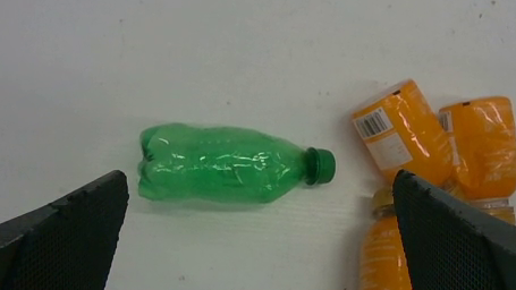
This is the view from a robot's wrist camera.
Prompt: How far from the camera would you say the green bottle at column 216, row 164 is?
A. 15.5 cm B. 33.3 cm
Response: B

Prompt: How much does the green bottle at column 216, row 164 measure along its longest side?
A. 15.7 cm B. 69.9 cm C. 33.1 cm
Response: A

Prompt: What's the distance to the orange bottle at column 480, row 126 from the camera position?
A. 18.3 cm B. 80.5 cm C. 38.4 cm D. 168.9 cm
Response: C

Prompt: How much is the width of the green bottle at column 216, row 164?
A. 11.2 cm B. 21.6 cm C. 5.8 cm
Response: C

